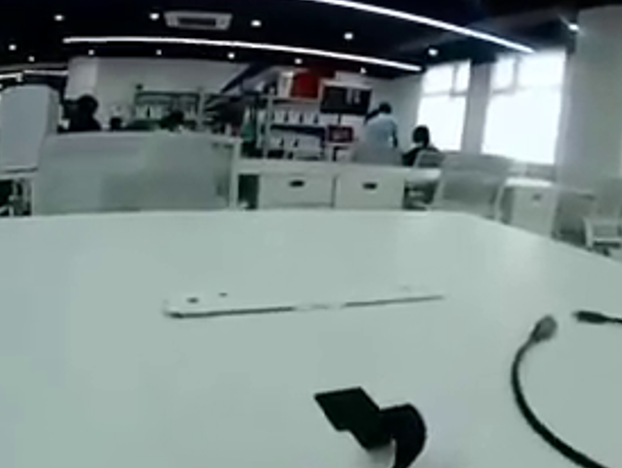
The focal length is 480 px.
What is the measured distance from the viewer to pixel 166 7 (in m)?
5.717

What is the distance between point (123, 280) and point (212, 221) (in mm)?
387

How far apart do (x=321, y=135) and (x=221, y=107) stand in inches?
59.01

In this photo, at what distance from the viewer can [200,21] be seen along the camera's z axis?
5866 mm

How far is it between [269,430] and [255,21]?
6663 mm

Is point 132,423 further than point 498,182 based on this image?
No

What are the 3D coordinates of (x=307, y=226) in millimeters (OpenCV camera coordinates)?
(-7, -15, 903)

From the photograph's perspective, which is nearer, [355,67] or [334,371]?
[334,371]

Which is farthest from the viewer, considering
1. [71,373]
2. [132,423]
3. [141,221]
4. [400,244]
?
[141,221]

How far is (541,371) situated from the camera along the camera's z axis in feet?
1.095

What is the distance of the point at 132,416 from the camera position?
270 millimetres

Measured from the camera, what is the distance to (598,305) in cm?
49.5

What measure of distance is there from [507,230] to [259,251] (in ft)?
1.920

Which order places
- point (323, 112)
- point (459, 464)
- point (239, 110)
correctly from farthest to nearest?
point (239, 110) → point (323, 112) → point (459, 464)

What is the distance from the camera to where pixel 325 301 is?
49.3 centimetres

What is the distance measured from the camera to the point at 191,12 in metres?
5.816

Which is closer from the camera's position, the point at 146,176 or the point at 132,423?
the point at 132,423

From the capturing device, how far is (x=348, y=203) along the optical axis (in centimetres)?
254.9

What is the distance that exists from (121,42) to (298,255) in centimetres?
678.0

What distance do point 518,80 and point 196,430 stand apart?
6349mm

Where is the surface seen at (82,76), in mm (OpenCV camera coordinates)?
(-3732, -2391, 6608)

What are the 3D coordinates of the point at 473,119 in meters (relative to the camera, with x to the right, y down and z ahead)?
(2.050, -1.524, 5.866)

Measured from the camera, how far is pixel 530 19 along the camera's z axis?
15.510 ft
